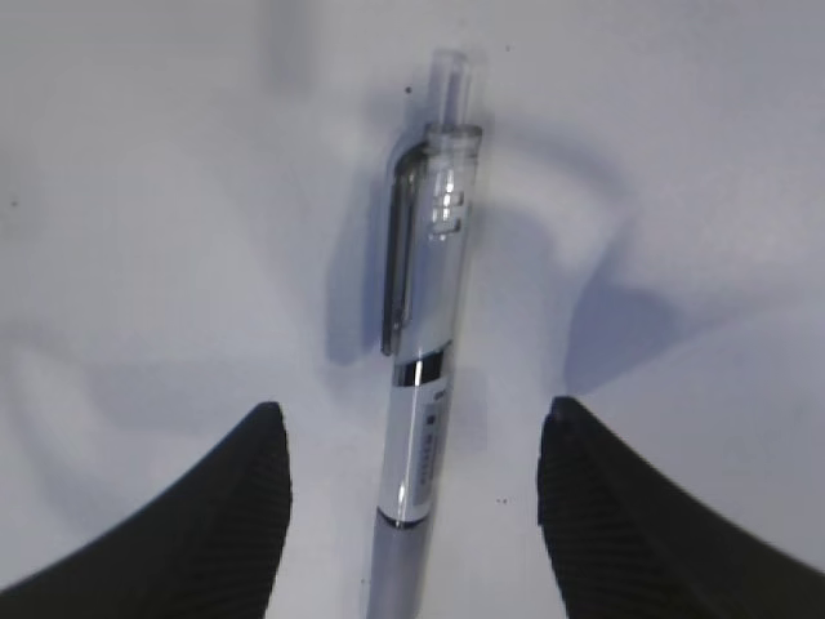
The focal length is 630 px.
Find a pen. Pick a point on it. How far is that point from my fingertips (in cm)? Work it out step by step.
Where the fingertips would meet: at (408, 417), depth ≈ 12.1 cm
Pen: at (433, 177), depth ≈ 11.4 cm
Ahead = object depth − fingertip depth = 11.4 − 12.1 = -0.7 cm
Right of the fingertips ≈ 0.5 cm
Down from the fingertips ≈ -4.5 cm
Total distance = √(ahead² + right² + down²) = √((-0.7)² + 0.5² + (-4.5)²) = 4.6 cm
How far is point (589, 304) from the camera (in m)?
0.13
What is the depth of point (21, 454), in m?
0.16
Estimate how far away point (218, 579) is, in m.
0.08
